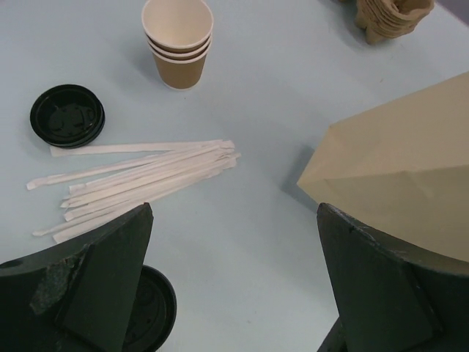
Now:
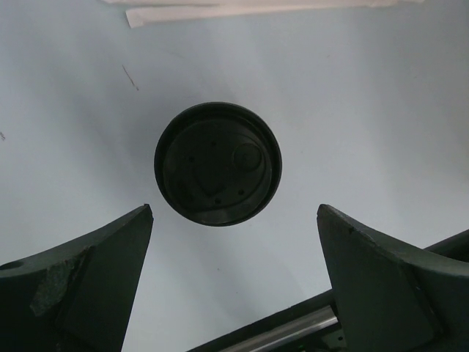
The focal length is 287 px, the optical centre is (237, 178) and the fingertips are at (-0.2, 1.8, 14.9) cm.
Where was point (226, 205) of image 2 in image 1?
[140, 337]
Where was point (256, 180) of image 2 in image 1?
[155, 311]
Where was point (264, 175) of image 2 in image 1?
[159, 307]
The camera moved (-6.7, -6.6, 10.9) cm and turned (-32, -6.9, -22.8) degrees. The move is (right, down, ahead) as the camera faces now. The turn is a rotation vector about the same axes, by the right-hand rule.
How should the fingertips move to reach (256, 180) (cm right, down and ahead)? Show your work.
Match in image 1: (155, 311)
Lens distortion: small
With the camera's turn undone = (155, 311) rotated by (32, 6.9, 22.8) degrees = (185, 113)
Shift in x = 185 - 256 = -71 px
Pixels from centre = 185 - 237 = -52 px
Depth = (focal length · move right - pixels from centre · move ahead) / shift = (287 · (-6.7) - (-52) · 10.9) / (-71) = (-1922.9 - (-566.8)) / (-71) = -1356.1 / (-71) = 19.1 cm
Right of the camera = (x - centre x) · depth / focal length = (256 - 237) · 19.1 / 287 = 1.3 cm
Down from the camera = (y - centre y) · depth / focal length = (180 - 178) · 19.1 / 287 = 0.1 cm
Offset = (right, down, depth) - fingertips = (1.3, 0.1, 19.1) - (-0.2, 1.8, 14.9) = (1.5, -1.7, 4.2) cm
Between the fingers? no
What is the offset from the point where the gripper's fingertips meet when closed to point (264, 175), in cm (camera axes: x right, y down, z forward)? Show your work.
Match in image 1: (159, 307)
Lens distortion: small
With the camera's turn undone = (159, 307) rotated by (32, 6.9, 22.8) degrees = (189, 111)
Shift in x = 189 - 264 = -75 px
Pixels from centre = 189 - 237 = -48 px
Depth = (focal length · move right - pixels from centre · move ahead) / shift = (287 · (-6.7) - (-48) · 10.9) / (-75) = (-1922.9 - (-523.2)) / (-75) = -1399.7 / (-75) = 18.7 cm
Right of the camera = (x - centre x) · depth / focal length = (264 - 237) · 18.7 / 287 = 1.8 cm
Down from the camera = (y - centre y) · depth / focal length = (175 - 178) · 18.7 / 287 = -0.2 cm
Offset = (right, down, depth) - fingertips = (1.8, -0.2, 18.7) - (-0.2, 1.8, 14.9) = (2.0, -2.0, 3.8) cm
Between the fingers? no
